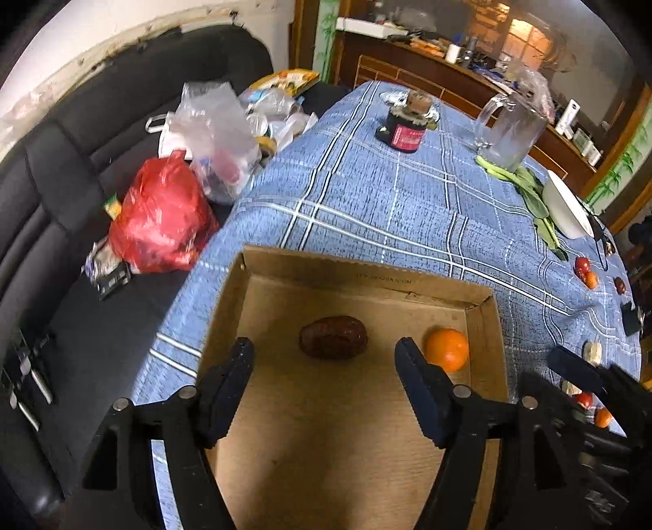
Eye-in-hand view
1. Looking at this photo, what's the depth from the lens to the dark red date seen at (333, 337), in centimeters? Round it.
Around 15 cm.
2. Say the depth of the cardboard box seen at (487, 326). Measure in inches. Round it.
It's about 7 in away.
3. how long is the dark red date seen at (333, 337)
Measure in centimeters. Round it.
Around 4 cm long.
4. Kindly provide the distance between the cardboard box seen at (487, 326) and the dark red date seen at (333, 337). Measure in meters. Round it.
About 0.13 m.
